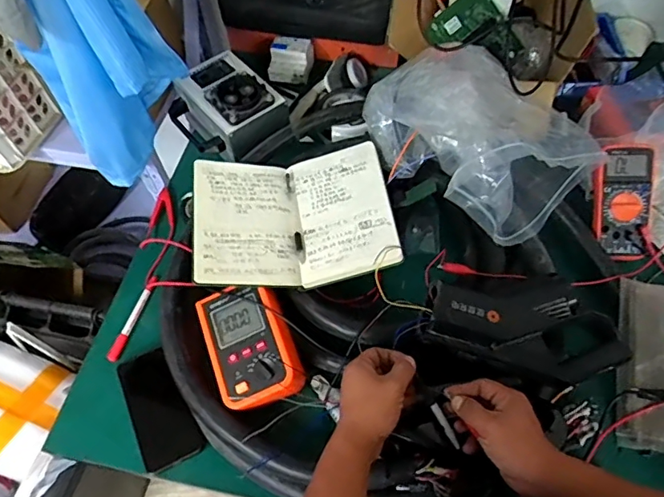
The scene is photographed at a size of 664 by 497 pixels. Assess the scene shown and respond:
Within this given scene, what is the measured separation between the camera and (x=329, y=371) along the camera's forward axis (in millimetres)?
698

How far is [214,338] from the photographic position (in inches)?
26.46

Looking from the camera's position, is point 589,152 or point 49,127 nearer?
point 589,152

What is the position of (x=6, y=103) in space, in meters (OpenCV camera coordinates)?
(-0.645, -0.287, 1.006)

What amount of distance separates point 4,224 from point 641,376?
1.810 meters

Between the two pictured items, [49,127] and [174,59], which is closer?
[174,59]

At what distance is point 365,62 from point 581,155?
0.523 m

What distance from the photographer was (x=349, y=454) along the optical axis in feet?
1.557

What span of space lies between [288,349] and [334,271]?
0.123 m

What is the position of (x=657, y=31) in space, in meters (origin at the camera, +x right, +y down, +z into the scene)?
(0.644, -0.429, 1.002)

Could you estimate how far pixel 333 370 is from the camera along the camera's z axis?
2.283 ft

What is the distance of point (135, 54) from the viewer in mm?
718

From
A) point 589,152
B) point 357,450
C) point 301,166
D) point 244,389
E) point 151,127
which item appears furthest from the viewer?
point 151,127

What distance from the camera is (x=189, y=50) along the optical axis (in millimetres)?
1223

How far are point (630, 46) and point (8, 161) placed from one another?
126.1cm

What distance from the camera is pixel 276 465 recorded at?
23.72 inches

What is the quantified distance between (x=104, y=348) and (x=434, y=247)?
0.516 m

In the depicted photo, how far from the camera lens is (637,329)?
0.679 meters

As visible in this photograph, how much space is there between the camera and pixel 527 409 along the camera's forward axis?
537mm

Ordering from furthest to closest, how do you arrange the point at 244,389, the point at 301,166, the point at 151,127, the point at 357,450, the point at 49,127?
the point at 49,127 > the point at 151,127 > the point at 301,166 > the point at 244,389 > the point at 357,450

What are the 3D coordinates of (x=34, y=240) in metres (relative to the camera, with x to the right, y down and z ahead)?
(-0.950, -0.024, 1.622)

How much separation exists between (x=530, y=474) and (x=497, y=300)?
20.9 cm

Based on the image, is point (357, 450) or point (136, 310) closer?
point (357, 450)
